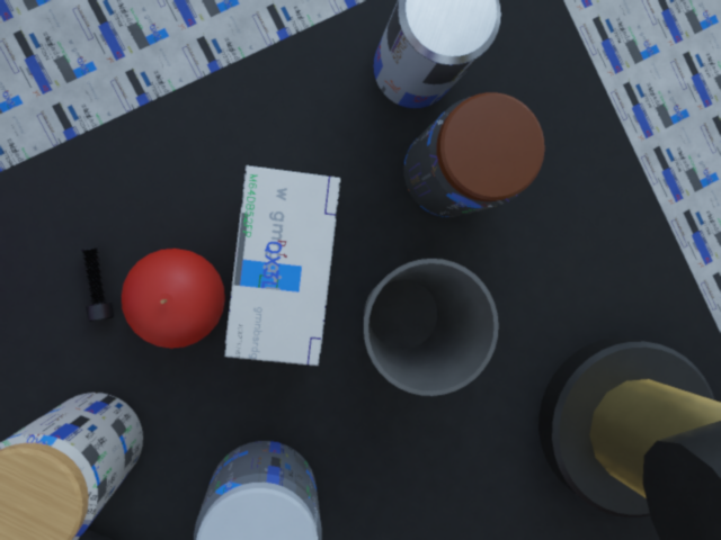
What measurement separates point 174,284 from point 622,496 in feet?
1.26

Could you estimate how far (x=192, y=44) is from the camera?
4.541 feet

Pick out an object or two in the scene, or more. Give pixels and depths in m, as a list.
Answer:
- bolt [96,286]: 0.474 m
- cup [430,326]: 0.514 m
- box [282,266]: 0.418 m
- can [432,47]: 0.391 m

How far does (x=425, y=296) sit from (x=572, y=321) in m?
0.13

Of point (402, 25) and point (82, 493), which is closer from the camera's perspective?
point (82, 493)

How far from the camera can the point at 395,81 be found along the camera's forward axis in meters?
0.46

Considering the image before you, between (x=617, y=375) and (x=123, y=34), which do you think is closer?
(x=617, y=375)

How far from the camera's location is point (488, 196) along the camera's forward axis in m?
0.40

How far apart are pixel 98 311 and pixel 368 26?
0.31 metres

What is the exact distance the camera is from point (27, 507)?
34.7 cm

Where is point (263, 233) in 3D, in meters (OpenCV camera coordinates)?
(-0.064, -0.024, 0.416)

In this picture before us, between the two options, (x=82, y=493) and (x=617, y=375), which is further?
(x=617, y=375)

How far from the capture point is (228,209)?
49.8 cm

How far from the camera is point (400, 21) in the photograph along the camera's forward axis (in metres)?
0.39

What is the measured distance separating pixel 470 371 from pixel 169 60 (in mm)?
1202

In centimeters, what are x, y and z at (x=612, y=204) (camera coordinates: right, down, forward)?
(21.4, -5.6, 53.5)

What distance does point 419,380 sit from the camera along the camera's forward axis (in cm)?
43.0

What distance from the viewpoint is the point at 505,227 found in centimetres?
52.4
